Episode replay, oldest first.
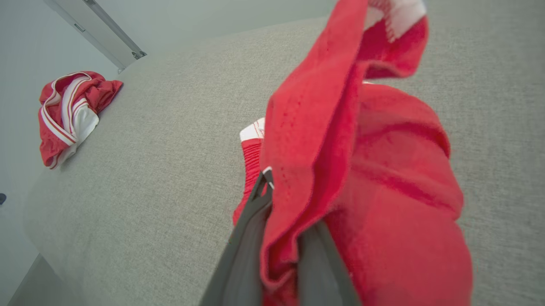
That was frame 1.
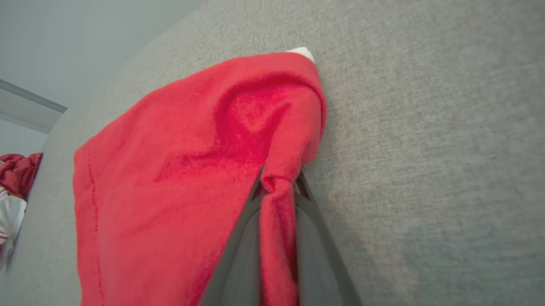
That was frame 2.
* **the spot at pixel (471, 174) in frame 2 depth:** 8 cm
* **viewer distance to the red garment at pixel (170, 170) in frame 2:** 14 cm
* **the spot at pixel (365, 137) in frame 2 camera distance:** 10 cm
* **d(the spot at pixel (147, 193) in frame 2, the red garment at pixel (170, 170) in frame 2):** 2 cm
